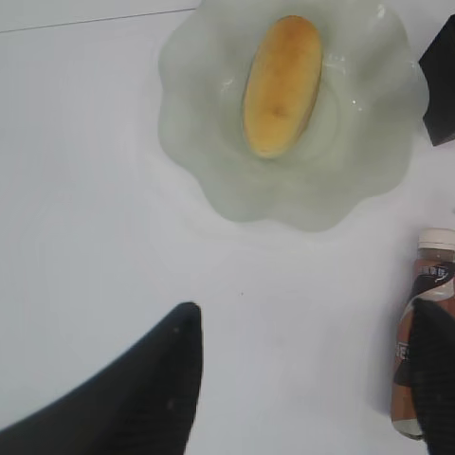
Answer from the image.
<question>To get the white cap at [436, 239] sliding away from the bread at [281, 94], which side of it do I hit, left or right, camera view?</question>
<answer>left</answer>
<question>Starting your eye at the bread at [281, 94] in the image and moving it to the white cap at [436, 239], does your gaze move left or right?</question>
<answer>right</answer>
